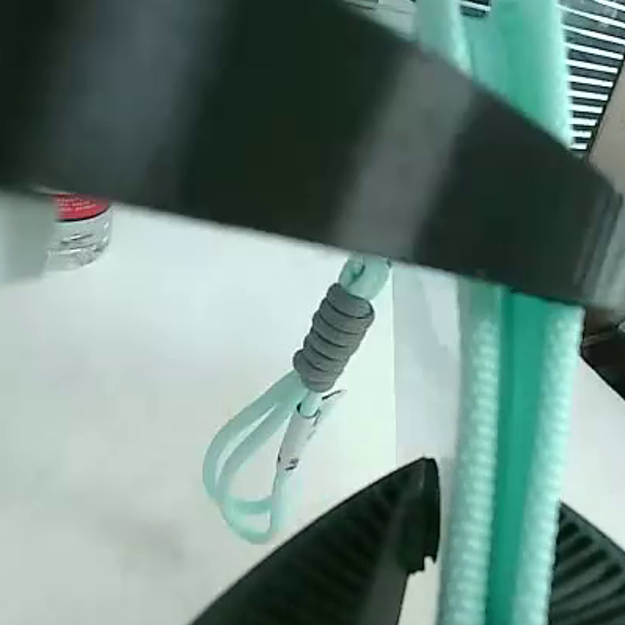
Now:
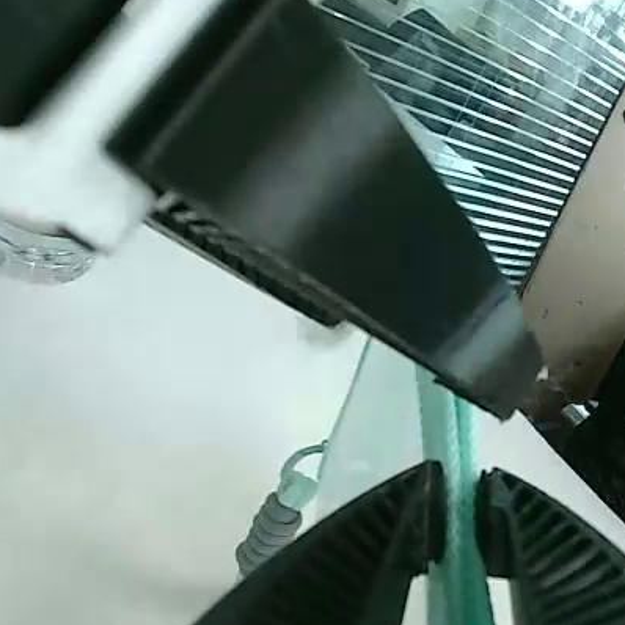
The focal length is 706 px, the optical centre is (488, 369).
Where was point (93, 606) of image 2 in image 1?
[139, 606]
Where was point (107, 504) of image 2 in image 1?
[146, 497]
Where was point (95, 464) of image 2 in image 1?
[130, 456]
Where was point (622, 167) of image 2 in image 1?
out of view
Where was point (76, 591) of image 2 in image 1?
[121, 592]
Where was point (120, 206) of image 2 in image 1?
moved
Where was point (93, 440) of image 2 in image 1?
[126, 431]
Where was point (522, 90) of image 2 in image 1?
out of view
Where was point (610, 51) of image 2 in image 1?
out of view
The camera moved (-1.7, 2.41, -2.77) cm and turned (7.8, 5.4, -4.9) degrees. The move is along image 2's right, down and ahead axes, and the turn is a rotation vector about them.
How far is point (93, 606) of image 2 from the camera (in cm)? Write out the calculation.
Same point in image 1: (139, 606)
Lens distortion: small
With the camera's turn undone = (139, 606) rotated by (-7.8, -5.4, 4.9) degrees = (2, 698)
Shift in y = 698 - 606 = 92 px
Pixels from centre = 698 - 369 = 329 px
Depth = (focal length × move down - pixels from centre × move ahead) / shift = (706 × 2.41 - 329 × (-2.77)) / 92 = (1701.46 - (-911.33)) / 92 = 2612.79 / 92 = 28.4 cm
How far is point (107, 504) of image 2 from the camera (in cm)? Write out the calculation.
Same point in image 1: (146, 497)
Lens distortion: small
With the camera's turn undone = (146, 497) rotated by (-7.8, -5.4, 4.9) degrees = (31, 573)
Shift in x = 31 - 107 = -76 px
Pixels from centre = 31 - 488 = -457 px
Depth = (focal length × move right - pixels from centre × move ahead) / shift = (706 × (-1.7) - (-457) × (-2.77)) / (-76) = (-1200.2 - 1265.89) / (-76) = -2466.09 / (-76) = 32.4 cm
